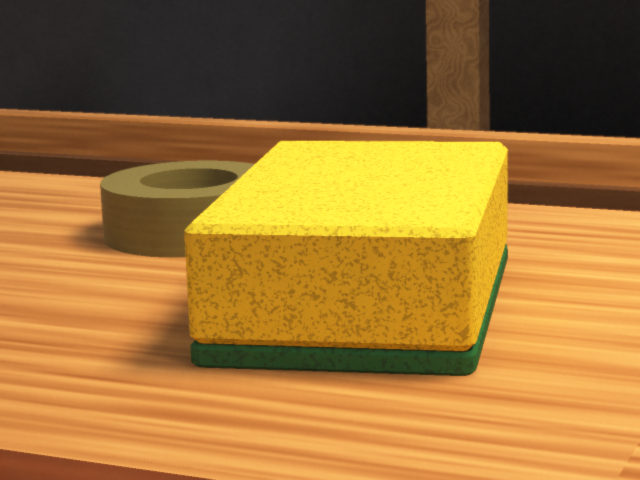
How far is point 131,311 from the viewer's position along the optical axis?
44.7 cm

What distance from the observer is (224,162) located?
1.798 feet

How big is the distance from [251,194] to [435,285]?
64 millimetres

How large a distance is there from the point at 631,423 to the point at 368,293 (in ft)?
0.231

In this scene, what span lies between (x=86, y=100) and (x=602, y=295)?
380.8 cm

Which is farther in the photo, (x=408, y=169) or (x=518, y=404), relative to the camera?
(x=408, y=169)

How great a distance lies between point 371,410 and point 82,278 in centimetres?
14.5

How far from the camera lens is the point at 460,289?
37.9cm

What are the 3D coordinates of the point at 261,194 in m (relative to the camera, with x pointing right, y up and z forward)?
(-0.015, 0.012, 0.419)

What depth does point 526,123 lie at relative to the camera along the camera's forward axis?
3.644m

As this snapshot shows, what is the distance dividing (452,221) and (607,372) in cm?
5.2

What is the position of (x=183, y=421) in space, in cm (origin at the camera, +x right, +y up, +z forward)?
(-3.1, -4.1, 36.2)

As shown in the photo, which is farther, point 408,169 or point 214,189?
point 214,189

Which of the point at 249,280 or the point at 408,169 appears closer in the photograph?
the point at 249,280

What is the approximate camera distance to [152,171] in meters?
0.537

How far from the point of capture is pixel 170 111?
406.7 centimetres

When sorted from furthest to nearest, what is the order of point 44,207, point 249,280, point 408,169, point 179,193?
point 44,207, point 179,193, point 408,169, point 249,280

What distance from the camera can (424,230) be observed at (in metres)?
0.379

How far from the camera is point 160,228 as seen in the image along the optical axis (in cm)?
50.0

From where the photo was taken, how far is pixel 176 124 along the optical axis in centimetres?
78.1

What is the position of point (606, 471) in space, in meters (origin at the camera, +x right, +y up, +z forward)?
(0.058, -0.047, 0.327)

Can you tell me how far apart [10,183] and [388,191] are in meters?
0.242

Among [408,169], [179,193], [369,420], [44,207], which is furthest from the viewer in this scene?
[44,207]
